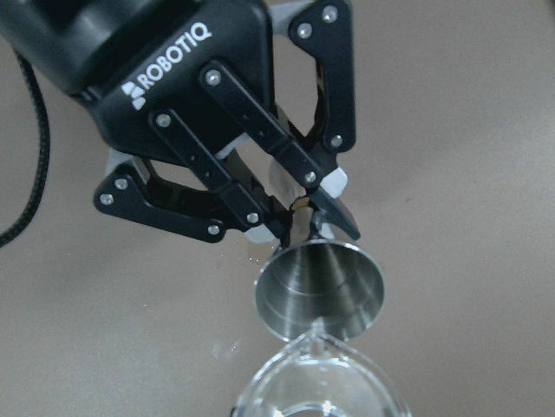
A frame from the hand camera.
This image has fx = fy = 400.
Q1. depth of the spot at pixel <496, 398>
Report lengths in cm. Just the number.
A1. 33.3

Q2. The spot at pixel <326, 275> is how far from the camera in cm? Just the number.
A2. 18.3

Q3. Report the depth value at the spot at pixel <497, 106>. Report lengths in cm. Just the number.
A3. 30.8

